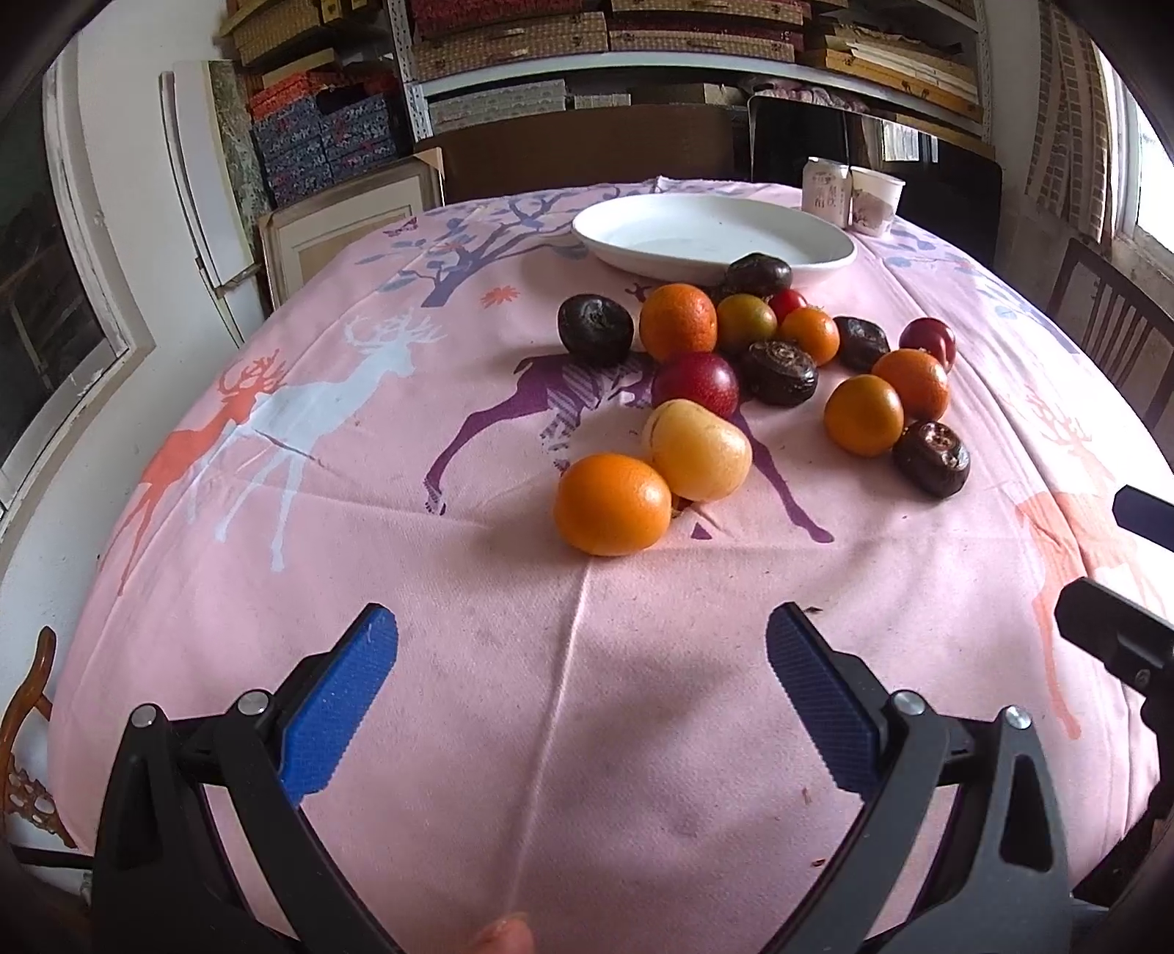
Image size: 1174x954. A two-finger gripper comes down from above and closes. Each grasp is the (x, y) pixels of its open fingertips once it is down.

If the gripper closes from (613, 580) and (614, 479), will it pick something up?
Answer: Yes

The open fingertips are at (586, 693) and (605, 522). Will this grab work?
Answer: No

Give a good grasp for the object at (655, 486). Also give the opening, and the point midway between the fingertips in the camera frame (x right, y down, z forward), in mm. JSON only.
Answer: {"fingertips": [[531, 600], [688, 468]], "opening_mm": 83, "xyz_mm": [14, 16, 162]}

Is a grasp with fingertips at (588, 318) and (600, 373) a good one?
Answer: Yes

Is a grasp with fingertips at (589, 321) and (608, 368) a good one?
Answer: Yes

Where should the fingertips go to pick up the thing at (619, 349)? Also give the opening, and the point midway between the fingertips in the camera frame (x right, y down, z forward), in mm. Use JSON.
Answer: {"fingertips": [[546, 342], [648, 331]], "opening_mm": 61, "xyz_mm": [9, -87, 258]}

